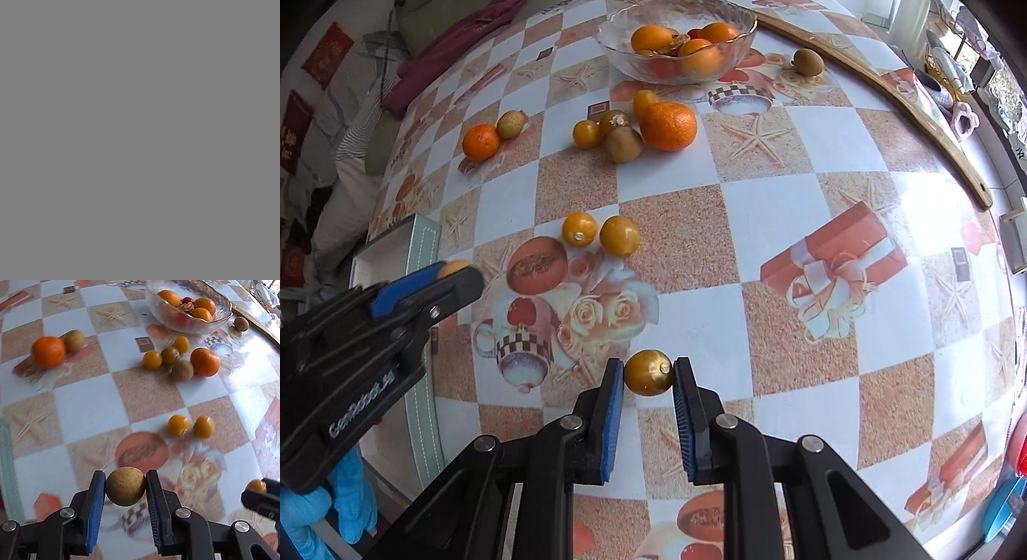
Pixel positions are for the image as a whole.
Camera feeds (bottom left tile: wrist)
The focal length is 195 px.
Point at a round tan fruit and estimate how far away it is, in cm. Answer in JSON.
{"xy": [125, 486], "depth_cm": 11.0}
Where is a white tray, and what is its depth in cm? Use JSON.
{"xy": [0, 437], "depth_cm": 15.1}
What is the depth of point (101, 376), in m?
0.210
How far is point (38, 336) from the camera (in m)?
0.223
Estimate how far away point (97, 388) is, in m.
0.205
